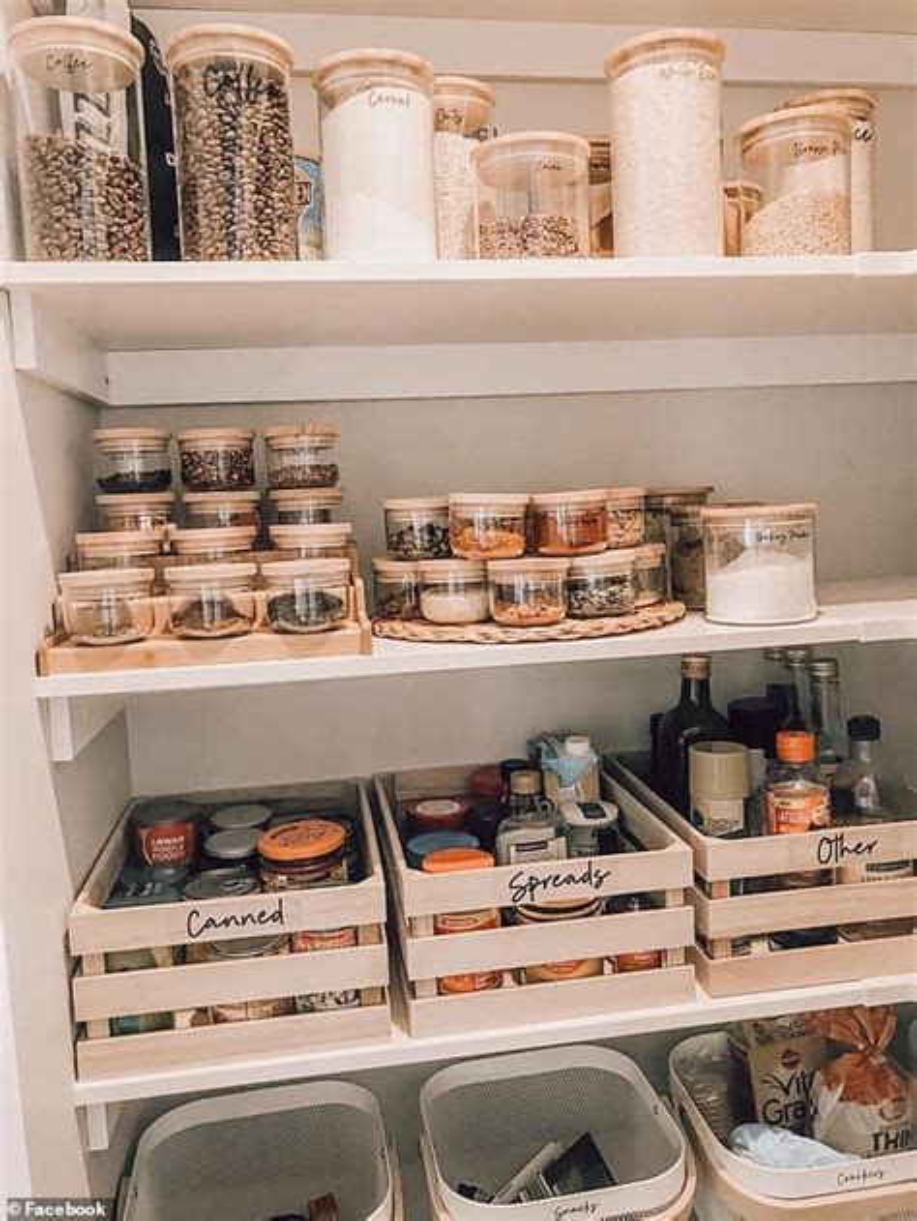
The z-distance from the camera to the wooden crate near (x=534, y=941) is 1.5 meters.
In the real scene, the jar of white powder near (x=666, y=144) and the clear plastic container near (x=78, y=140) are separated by 0.5 meters, point to point.
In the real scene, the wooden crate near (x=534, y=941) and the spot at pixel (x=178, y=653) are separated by 0.4 meters, point to point.
